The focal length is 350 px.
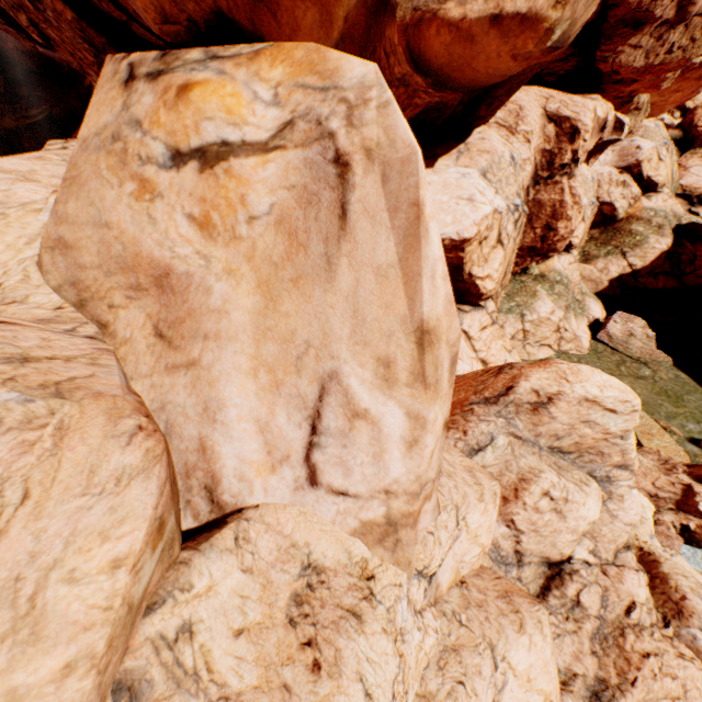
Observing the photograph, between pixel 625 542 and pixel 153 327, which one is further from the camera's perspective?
pixel 625 542

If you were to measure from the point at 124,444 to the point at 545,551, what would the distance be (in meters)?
8.52

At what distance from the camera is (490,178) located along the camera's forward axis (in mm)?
11617

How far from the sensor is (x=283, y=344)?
3.49 m

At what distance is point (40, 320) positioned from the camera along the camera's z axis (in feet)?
14.0

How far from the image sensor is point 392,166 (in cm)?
311

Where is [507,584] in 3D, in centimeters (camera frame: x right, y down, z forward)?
(196, 292, 439)

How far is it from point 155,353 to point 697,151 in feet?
161

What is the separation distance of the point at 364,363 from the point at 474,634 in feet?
10.3

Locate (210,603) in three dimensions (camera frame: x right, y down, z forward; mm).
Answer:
(-1155, 2072, 2877)

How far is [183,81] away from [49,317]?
3.24 m

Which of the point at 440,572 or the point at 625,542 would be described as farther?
the point at 625,542

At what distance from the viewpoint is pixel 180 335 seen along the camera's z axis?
152 inches

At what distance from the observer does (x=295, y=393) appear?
3453mm

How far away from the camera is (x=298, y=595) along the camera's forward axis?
120 inches

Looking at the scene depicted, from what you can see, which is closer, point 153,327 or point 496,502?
point 153,327

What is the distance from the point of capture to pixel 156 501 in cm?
252

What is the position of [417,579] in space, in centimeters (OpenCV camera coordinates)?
(68, 234, 360)

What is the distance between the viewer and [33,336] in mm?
3814

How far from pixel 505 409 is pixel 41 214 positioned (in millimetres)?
9649

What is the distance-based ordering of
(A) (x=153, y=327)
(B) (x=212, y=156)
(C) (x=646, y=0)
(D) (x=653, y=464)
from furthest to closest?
(C) (x=646, y=0) → (D) (x=653, y=464) → (A) (x=153, y=327) → (B) (x=212, y=156)

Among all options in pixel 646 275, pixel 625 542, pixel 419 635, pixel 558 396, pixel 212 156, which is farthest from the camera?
pixel 646 275

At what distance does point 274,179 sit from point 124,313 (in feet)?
8.20
